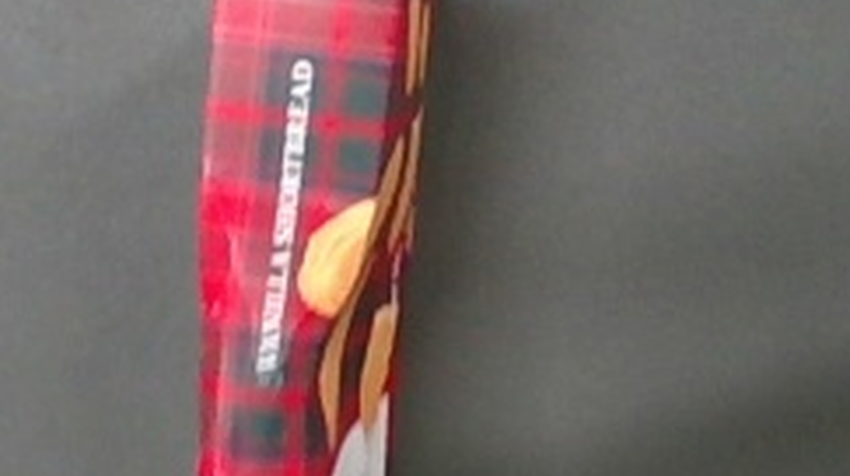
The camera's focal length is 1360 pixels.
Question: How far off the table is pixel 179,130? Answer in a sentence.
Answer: It's 0.0 cm up.

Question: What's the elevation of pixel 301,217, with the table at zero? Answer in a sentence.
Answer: Its height is 10.4 cm.

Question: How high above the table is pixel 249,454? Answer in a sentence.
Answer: Its height is 10.7 cm.

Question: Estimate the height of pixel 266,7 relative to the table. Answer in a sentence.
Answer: It's 10.5 cm up.

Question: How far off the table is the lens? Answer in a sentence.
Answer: The camera is at 39.3 cm.

